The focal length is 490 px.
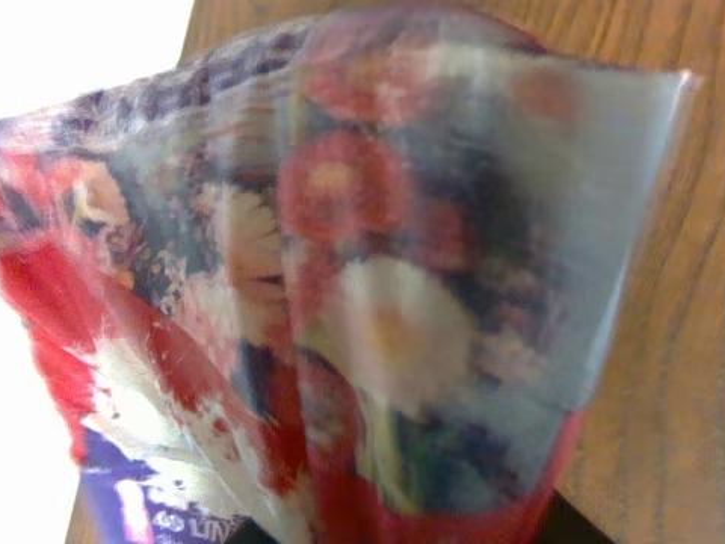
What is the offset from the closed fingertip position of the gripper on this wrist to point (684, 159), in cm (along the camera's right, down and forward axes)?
(9.8, -7.1, 5.7)

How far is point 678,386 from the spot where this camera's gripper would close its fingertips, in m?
0.108

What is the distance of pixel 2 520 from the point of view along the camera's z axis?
11.49 inches

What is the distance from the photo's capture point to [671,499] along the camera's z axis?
0.147 metres

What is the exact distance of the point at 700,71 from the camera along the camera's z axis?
0.151 metres

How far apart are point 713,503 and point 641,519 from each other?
0.022 metres

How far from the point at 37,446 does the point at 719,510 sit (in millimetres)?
333

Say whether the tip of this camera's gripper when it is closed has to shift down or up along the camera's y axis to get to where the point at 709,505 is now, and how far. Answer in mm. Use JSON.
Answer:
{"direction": "down", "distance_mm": 37}

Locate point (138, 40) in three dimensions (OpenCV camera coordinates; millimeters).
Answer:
(-122, -127, 275)

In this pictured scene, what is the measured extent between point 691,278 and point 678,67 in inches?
2.78

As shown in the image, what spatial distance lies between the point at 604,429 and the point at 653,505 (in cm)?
2.6

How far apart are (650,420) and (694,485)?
22mm

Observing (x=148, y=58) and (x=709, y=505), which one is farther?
(x=148, y=58)

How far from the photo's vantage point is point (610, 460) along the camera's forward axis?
0.157 metres

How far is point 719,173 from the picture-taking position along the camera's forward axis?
0.145 metres

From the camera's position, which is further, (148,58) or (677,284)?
(148,58)

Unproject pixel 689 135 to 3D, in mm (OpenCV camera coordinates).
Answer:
(106, -45, 151)

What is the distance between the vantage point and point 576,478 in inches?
6.43

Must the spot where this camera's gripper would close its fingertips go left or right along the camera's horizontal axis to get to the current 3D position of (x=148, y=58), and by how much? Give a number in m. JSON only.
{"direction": "left", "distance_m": 0.129}

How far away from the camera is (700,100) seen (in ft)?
0.492

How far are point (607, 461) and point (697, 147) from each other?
10.7cm

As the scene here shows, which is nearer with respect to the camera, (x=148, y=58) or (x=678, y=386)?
(x=678, y=386)

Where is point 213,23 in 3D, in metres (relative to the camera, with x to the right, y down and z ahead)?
(-0.086, -0.144, 0.289)

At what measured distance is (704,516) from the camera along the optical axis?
0.142 m

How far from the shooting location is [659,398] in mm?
151
